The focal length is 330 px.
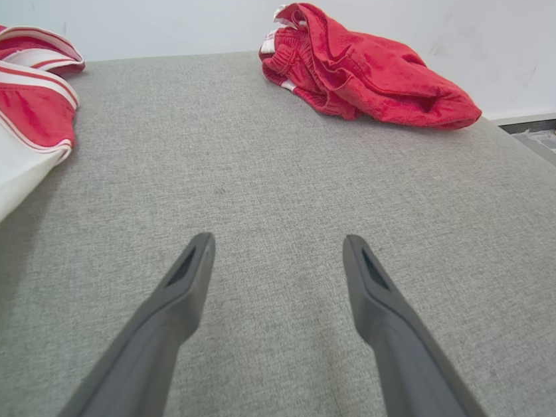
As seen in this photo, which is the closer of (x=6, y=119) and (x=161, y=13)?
(x=6, y=119)

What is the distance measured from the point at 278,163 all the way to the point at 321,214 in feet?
0.168

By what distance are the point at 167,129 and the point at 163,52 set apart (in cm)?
41.5

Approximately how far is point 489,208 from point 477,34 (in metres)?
0.757

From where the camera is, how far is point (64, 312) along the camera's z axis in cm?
14.6

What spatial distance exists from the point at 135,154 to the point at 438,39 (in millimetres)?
774

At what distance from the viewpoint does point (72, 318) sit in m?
0.145

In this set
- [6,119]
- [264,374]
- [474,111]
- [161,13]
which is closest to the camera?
[264,374]

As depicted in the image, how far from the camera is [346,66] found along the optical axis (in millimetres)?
239

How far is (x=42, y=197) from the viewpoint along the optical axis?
184mm

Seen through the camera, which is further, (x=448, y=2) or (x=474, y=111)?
(x=448, y=2)

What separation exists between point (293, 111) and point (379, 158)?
85 mm

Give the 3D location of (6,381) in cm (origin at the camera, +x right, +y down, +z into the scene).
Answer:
(-10.6, 6.8, 12.8)

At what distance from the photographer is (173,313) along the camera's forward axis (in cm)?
7.9

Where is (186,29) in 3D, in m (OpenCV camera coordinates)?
(-0.157, -0.310, 0.556)

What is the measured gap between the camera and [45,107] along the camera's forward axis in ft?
0.719

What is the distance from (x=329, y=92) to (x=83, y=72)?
0.808ft

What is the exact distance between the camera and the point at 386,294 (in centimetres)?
8.4

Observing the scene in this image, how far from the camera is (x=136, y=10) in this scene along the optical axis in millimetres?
515

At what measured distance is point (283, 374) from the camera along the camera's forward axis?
138 mm

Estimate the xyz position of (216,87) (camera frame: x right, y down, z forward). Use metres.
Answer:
(-0.056, -0.111, 0.299)

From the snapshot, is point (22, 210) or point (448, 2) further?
point (448, 2)

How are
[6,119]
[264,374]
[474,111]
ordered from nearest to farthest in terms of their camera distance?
[264,374] → [6,119] → [474,111]
